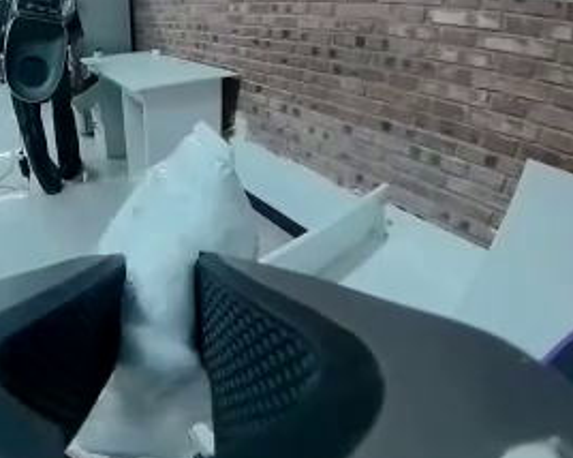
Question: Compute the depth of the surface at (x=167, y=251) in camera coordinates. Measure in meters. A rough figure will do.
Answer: ~0.11 metres

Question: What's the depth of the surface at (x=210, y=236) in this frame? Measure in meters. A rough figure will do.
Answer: ~0.12 metres

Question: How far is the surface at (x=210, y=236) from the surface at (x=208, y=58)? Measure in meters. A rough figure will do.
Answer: ~1.96 metres

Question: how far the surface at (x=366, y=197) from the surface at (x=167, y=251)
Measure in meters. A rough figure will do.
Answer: ~0.64 metres

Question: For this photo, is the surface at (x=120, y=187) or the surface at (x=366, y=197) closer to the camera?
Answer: the surface at (x=366, y=197)

